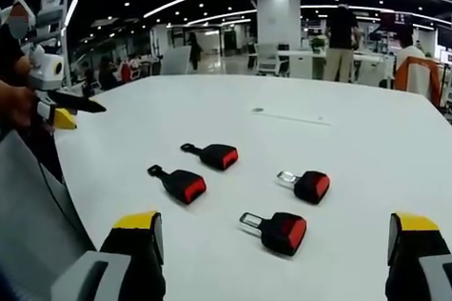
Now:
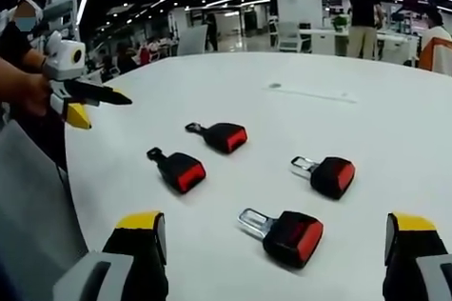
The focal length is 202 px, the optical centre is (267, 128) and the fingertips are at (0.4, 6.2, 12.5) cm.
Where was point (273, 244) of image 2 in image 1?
[269, 236]
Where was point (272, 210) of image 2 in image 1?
[265, 213]
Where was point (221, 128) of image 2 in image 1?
[215, 148]
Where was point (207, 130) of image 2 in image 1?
[202, 151]
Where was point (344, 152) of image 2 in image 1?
[321, 168]
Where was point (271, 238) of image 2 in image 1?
[267, 233]
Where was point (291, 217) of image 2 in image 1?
[281, 216]
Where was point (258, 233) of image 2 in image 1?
[256, 231]
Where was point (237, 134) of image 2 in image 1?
[230, 154]
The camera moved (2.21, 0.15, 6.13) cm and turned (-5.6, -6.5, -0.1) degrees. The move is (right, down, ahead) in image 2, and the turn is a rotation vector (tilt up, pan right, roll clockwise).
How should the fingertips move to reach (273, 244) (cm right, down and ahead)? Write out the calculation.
Match in image 1: (269, 236)
Lens distortion: large, but it mostly cancels out here
With the camera's turn undone = (269, 236) rotated by (5.6, 6.5, 0.1) degrees = (291, 212)
Parallax in y = 212 - 244 = -32 px
Pixels from centre = 212 - 128 = 84 px
Depth = (focal length * move down - pixels from centre * move ahead) / parallax = (202 * 0.15 - 84 * 6.13) / (-32) = (30.3 - 514.92) / (-32) = -484.62 / (-32) = 15.1 cm
Right of the camera: about 0.6 cm
Down from the camera: about 9.8 cm
Offset = (right, down, depth) - fingertips = (0.6, 9.8, 15.1) - (0.4, 6.2, 12.5) = (0.2, 3.6, 2.6) cm
Between the fingers? no
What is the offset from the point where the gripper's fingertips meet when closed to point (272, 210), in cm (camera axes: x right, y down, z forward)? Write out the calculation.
Match in image 1: (265, 213)
Lens distortion: too large to triangulate
Estimated depth: about 22.5 cm
Right of the camera: about 0.6 cm
Down from the camera: about 9.7 cm
Offset = (right, down, depth) - fingertips = (0.6, 9.7, 22.5) - (0.4, 6.2, 12.5) = (0.2, 3.5, 10.0) cm
Between the fingers? no
